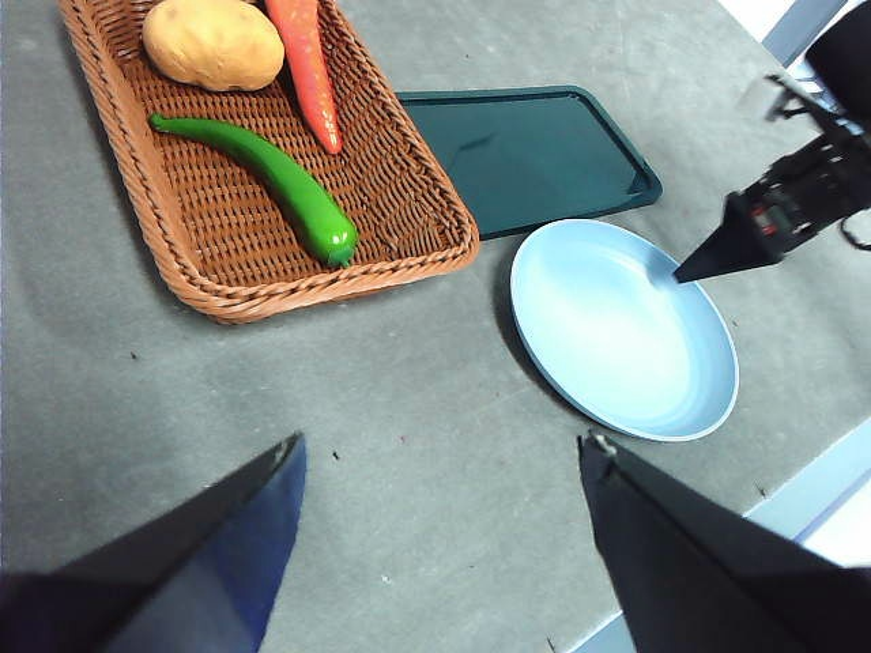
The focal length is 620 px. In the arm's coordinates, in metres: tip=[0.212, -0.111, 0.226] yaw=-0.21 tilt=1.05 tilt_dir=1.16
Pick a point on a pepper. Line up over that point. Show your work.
Pepper: at (293, 184)
Spot straight below the gripper: (296, 646)
Gap right in the image: about -0.046 m
Gap up in the image: about 0.255 m
Image right, in the arm's axes = (cos(yaw), sin(yaw)) = (cos(-0.21), sin(-0.21)) = (0.978, -0.208)
Image up, in the arm's axes = (-sin(yaw), cos(yaw)) = (0.208, 0.978)
Move = gap right * image right + gap up * image up = -0.046 * (0.978, -0.208) + 0.255 * (0.208, 0.978) = (0.008, 0.259) m
Goal = tip + move = (0.212, -0.111) + (0.008, 0.259) = (0.220, 0.148) m
Length of the move = sqrt(0.008^2 + 0.259^2) = 0.259 m
Lined up before moving (within 0.02 m)? 0.259 >= 0.02, so no
